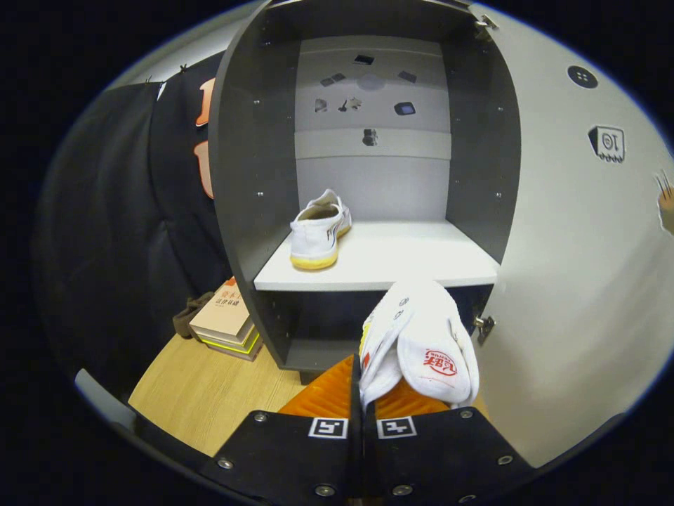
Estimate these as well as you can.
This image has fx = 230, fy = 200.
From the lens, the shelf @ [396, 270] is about 28.4 cm away.
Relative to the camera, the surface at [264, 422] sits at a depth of 6.0 cm.
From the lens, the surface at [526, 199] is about 18.7 cm away.
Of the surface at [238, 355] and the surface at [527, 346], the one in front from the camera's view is the surface at [527, 346].
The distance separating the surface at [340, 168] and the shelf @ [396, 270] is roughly 31.0 cm.
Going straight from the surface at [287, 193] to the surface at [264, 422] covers 42.5 cm.
